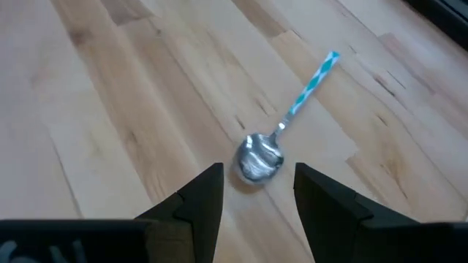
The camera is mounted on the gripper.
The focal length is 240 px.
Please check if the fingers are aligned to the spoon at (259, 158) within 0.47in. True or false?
false
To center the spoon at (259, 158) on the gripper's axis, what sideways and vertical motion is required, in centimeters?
right 0.6, then down 2.8
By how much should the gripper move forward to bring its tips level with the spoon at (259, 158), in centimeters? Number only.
6.7
